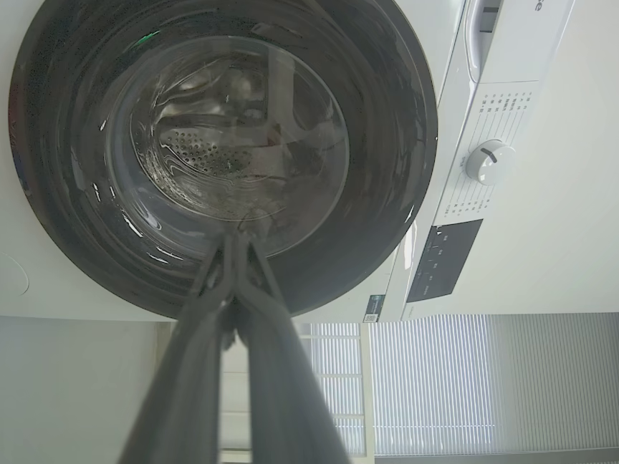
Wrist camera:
### Judge whether the surface at (x=316, y=293) lies more than 110 centimetres away from the camera. Write 1 for yes and 0 for no.
0

### I need to know: is the surface at (x=380, y=59) nearer the camera than the surface at (x=470, y=170) is? Write 1 for yes and 0 for no.
1

### What's the distance from my viewpoint to the surface at (x=102, y=36)? (Unit: cm) Roughly is fine. Don't use digits.
Thirty-one centimetres

### What distance separates the surface at (x=108, y=221) from the surface at (x=316, y=293)? (Unit: cm) Roughly is fine. Don't use digits.
Thirty-one centimetres

### Need depth of the surface at (x=496, y=58) from the camera. (Unit: cm) Roughly is fine. Don't use digits.
Forty-two centimetres

### Looking at this photo, what's the depth of the surface at (x=346, y=89)? (Unit: cm) Roughly is fine. Don't use digits.
Thirty-nine centimetres

### Is the surface at (x=108, y=221) more distant from the camera than 20 centimetres? Write 1 for yes and 0 for no.
1

